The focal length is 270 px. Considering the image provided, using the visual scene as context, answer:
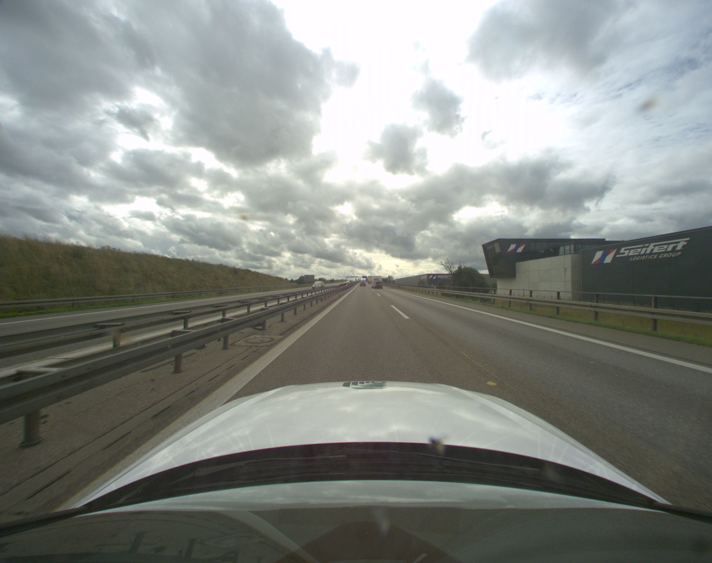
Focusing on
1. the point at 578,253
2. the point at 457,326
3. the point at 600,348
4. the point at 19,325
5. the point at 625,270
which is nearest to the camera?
the point at 600,348

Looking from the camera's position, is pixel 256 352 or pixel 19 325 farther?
pixel 19 325

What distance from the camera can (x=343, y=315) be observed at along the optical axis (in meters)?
12.1

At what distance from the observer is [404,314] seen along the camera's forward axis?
12008 millimetres

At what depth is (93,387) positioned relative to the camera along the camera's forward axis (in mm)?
2790

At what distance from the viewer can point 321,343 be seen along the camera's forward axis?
259 inches

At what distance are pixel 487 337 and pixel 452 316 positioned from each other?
14.7 feet

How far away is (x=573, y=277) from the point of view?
3104 inches

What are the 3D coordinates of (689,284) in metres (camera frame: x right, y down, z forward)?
(61.59, 0.87, 49.92)

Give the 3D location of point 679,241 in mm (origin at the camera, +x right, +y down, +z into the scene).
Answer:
(61909, -7321, 51704)

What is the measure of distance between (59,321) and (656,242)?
87.2 metres

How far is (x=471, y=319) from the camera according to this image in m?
10.4

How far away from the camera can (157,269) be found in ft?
117

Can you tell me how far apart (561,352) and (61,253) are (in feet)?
126

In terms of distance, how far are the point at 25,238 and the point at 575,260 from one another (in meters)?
109

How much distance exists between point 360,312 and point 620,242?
3190 inches

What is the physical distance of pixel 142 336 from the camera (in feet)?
24.5

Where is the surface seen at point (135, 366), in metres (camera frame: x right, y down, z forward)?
(-2.79, 1.05, 3.30)

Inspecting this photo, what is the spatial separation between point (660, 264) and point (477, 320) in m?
73.0

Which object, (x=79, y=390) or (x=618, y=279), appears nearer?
(x=79, y=390)

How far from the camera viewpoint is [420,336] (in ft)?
23.8

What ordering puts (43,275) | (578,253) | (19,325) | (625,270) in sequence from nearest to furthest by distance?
(19,325) < (43,275) < (625,270) < (578,253)

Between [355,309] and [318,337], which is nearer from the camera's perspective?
[318,337]
